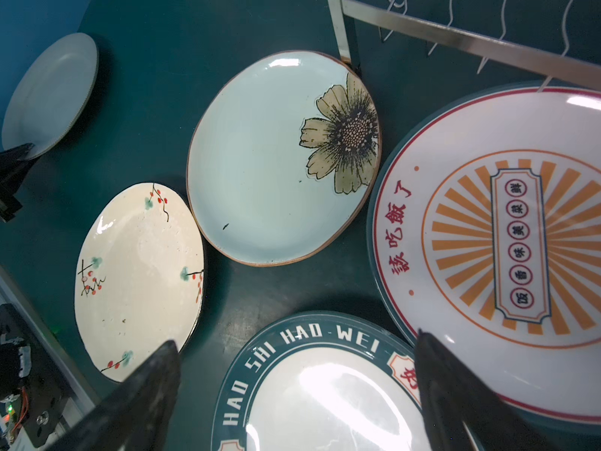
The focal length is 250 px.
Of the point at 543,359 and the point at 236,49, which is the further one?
the point at 236,49

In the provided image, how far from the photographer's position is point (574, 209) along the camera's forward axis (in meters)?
0.175

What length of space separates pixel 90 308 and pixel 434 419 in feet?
1.210

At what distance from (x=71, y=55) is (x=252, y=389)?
58.8cm

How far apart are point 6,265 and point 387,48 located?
634mm

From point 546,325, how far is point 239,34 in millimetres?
388

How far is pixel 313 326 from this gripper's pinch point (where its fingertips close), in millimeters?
116

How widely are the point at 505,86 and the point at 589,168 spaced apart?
0.073 metres

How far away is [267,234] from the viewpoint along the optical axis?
241mm

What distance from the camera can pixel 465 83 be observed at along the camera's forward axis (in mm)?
208

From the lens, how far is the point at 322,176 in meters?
0.232

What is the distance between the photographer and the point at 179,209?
27.3 centimetres

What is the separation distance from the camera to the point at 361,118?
21.9 cm

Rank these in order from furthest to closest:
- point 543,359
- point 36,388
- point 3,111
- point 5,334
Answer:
1. point 3,111
2. point 5,334
3. point 36,388
4. point 543,359

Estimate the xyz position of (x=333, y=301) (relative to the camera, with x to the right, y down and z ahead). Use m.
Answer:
(0.027, 0.060, 0.223)

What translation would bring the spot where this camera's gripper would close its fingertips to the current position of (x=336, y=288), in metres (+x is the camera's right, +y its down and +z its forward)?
(0.035, 0.006, 0.125)

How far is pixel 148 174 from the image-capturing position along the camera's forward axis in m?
0.319

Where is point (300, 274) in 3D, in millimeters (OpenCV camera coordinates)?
(-1, 41, 236)

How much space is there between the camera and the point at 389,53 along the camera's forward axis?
232 millimetres

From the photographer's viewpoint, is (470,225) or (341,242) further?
(341,242)

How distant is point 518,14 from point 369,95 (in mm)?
129

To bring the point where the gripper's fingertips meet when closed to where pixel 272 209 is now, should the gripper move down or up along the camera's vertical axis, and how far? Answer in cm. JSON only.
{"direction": "up", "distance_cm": 5.9}

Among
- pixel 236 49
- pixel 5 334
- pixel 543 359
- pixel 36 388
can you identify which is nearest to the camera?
pixel 543 359

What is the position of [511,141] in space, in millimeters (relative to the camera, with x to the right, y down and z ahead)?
(154, -58, 189)

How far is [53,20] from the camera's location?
0.419m

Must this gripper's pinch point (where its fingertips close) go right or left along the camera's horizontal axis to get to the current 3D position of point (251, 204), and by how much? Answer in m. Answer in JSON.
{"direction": "left", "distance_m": 0.045}
